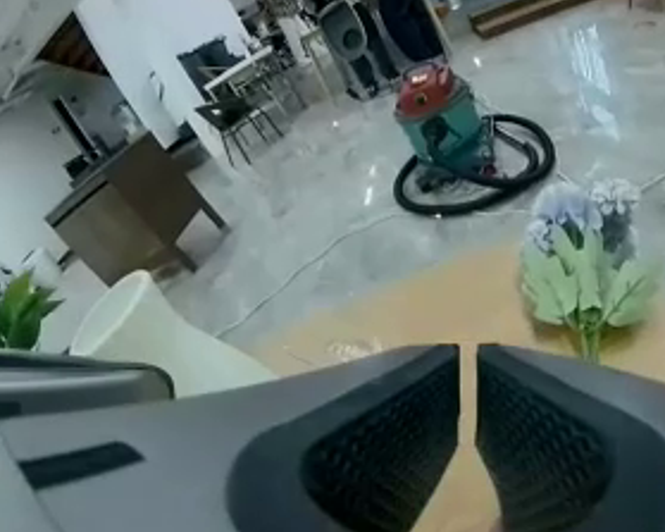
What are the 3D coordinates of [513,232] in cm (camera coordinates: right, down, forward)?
(53.1, -8.3, 98.4)

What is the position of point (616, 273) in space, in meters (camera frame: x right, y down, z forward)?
(0.211, 0.017, 0.222)

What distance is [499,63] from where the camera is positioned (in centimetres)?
194.4

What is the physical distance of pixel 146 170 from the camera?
203.8 centimetres

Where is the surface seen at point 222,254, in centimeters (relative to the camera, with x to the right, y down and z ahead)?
(-62.5, -5.5, 217.0)

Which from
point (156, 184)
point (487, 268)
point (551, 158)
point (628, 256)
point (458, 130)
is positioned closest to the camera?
point (628, 256)

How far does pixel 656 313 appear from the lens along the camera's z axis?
0.227 metres

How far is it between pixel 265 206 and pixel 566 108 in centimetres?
181.2

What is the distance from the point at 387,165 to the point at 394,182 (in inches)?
10.51

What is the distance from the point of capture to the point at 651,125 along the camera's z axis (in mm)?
843

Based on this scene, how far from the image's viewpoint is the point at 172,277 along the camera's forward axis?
2.375 m

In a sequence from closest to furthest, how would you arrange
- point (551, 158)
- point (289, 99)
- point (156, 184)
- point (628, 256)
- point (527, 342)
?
point (628, 256), point (527, 342), point (551, 158), point (156, 184), point (289, 99)

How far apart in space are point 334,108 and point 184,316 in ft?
7.349

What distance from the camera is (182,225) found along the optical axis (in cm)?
219.4

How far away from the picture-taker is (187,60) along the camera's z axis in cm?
412.6

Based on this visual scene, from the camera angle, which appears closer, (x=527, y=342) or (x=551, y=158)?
(x=527, y=342)

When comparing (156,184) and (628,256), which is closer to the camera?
(628,256)

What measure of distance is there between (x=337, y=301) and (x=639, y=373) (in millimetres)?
1096

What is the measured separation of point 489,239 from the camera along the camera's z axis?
1028 millimetres

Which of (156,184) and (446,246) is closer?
(446,246)

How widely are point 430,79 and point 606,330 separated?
1115 mm

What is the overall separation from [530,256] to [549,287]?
0.107ft

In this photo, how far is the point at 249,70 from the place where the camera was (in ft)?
12.275
